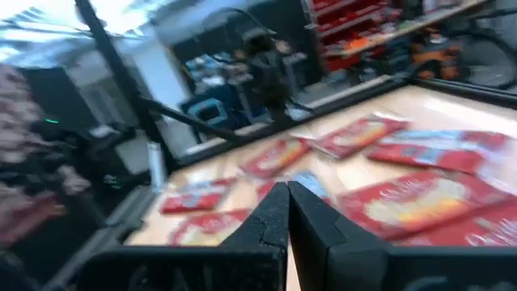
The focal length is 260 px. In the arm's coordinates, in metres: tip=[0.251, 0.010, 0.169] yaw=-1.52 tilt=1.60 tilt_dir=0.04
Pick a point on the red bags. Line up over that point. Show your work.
Red bags: pixel (412, 201)
Going straight down, the gripper lands: below the image
Error right in the image ≈ 0.116 m
Error up in the image ≈ 0.165 m
Image right, in the arm's axes = (cos(yaw), sin(yaw)) = (cos(-1.52), sin(-1.52)) = (0.051, -0.999)
Image up, in the arm's axes = (-sin(yaw), cos(yaw)) = (0.999, 0.051)
Move = error right × image right + error up × image up = 0.116 × (0.051, -0.999) + 0.165 × (0.999, 0.051) = (0.171, -0.107) m
New position = tip + move = (0.251, 0.010) + (0.171, -0.107) = (0.422, -0.097) m
Distance to move = √(0.171² + (-0.107)²) = 0.202 m
Lined up to begin with (within 0.02 m)? 0.202 ≥ 0.02, so no
